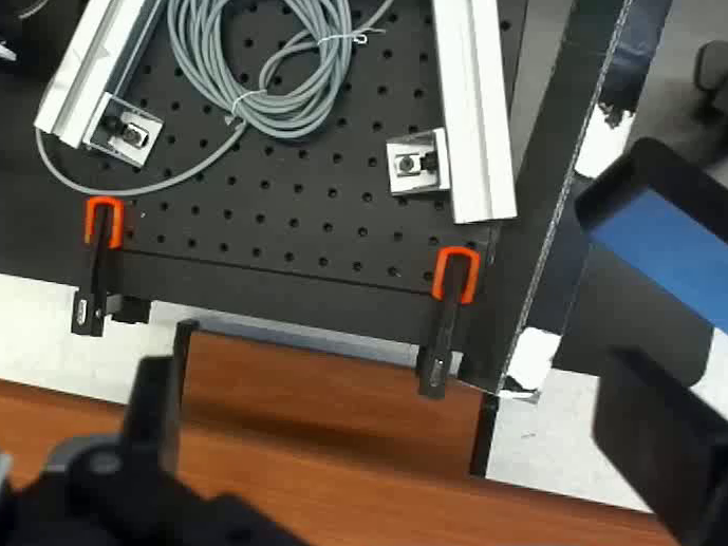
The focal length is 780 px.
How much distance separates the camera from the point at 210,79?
59.5 centimetres

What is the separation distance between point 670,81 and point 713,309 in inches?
11.53

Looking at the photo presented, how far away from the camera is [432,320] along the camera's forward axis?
0.589 meters

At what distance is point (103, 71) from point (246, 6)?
12.0 cm

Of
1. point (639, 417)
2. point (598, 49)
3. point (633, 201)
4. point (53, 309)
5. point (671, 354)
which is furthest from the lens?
point (53, 309)

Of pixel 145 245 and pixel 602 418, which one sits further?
pixel 145 245

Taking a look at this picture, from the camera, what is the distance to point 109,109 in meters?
0.597

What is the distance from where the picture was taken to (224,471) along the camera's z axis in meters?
0.561

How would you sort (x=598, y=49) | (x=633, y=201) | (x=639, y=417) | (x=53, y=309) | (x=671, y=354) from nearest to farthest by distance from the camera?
(x=639, y=417)
(x=633, y=201)
(x=598, y=49)
(x=671, y=354)
(x=53, y=309)

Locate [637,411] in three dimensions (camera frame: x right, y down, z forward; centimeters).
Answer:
(5.0, 2.6, 15.2)

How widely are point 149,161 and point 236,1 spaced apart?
139 mm

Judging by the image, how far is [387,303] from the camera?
1.944 ft

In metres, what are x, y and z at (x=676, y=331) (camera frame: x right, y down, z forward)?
(0.221, 0.042, 0.589)

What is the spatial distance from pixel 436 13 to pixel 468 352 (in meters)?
0.241

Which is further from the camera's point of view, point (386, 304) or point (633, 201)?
point (386, 304)

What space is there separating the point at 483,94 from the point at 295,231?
0.167 meters

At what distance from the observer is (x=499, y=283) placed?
57.6 centimetres

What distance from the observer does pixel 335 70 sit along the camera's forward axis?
0.576 metres

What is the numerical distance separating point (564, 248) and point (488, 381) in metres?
0.108

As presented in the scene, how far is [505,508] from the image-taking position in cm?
54.3

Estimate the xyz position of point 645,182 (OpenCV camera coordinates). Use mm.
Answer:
(103, -34, 306)

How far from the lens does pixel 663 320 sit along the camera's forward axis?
589mm

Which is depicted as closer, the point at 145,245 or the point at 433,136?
the point at 433,136
